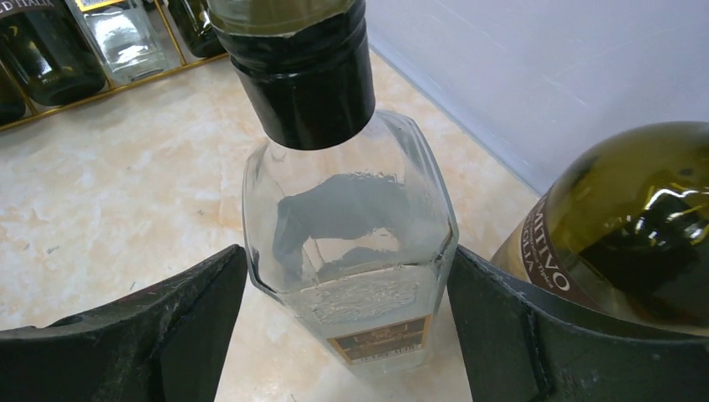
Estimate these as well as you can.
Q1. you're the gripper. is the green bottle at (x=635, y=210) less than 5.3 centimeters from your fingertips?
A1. no

